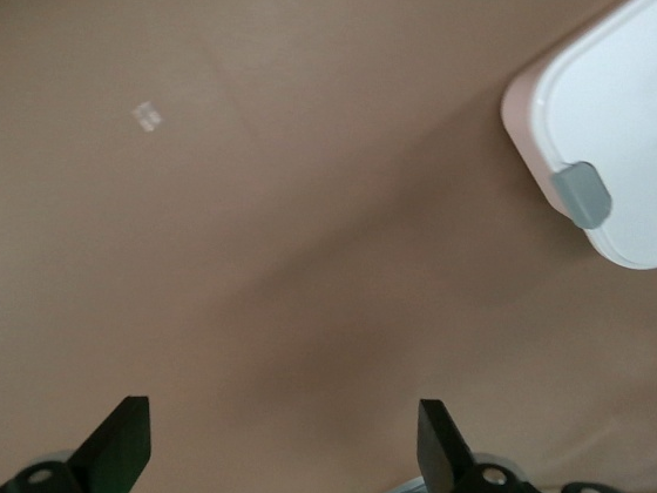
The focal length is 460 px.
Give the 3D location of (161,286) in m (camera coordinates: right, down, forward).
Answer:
(-0.209, 0.050, 0.561)

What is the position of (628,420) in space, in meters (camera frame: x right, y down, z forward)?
(0.435, 0.253, 0.673)

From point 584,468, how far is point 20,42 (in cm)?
92.4

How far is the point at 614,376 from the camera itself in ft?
2.12

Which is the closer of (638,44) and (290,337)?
(638,44)

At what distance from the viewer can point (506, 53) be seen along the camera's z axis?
0.50m

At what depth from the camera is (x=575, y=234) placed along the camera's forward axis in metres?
0.57

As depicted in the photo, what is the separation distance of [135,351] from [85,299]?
0.301 ft

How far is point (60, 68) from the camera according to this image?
479 millimetres

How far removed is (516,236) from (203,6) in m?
0.45

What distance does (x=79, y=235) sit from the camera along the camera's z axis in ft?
1.76

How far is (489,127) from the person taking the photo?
0.52m

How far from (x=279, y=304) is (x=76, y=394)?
0.997 ft

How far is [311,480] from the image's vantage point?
0.66m

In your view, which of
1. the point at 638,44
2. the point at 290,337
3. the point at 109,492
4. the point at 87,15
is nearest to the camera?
the point at 109,492

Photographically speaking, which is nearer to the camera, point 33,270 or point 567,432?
point 33,270

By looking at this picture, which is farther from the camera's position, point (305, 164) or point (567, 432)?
point (567, 432)

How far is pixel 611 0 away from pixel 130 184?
56.3cm

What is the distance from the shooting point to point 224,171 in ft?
1.71

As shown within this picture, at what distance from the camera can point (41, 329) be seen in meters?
0.57

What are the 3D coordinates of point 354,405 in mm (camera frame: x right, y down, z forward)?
(36, 218, 629)

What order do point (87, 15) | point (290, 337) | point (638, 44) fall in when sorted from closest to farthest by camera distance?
point (638, 44) < point (87, 15) < point (290, 337)

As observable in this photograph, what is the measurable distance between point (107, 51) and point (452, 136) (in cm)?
39.4
